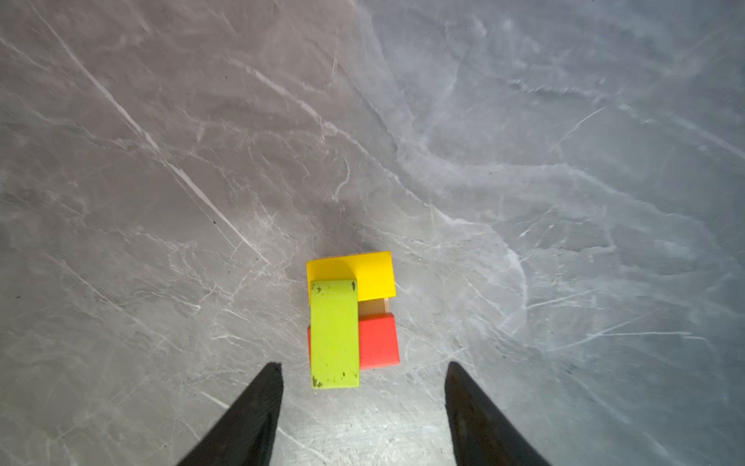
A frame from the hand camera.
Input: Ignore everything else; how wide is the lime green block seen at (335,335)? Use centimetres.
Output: 2.9
